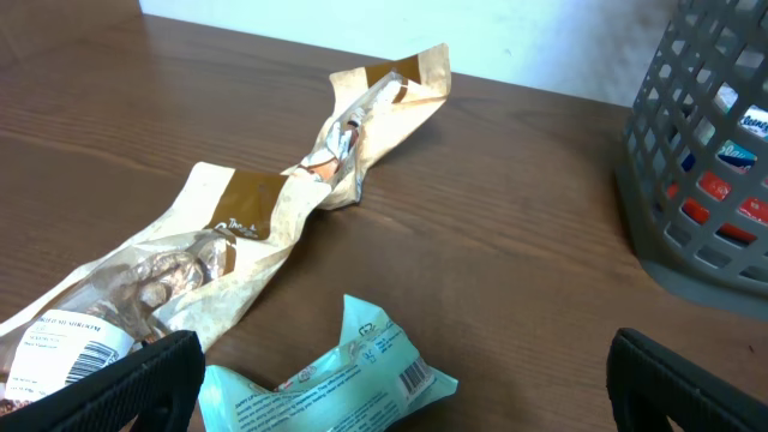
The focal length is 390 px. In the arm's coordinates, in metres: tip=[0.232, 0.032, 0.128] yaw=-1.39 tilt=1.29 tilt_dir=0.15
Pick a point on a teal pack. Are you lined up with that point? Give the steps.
Teal pack: at (369, 383)
Where the gripper would land if lowered straight down: below the picture
Offset right in the picture ≈ 0.003 m
Offset up in the picture ≈ 0.036 m
Picture right, in the arm's axes = (cos(yaw), sin(yaw)) = (cos(-1.39), sin(-1.39)) = (0.180, -0.984)
Picture up, in the arm's axes = (-sin(yaw), cos(yaw)) = (0.984, 0.180)
Move = offset right × picture right + offset up × picture up = 0.003 × (0.180, -0.984) + 0.036 × (0.984, 0.180) = (0.036, 0.004) m
Goal = tip + move = (0.232, 0.032) + (0.036, 0.004) = (0.268, 0.036) m
Length of the move = √(0.036² + 0.004²) = 0.036 m
Lined up (within 0.02 m)? 0.036 ≥ 0.02, so no
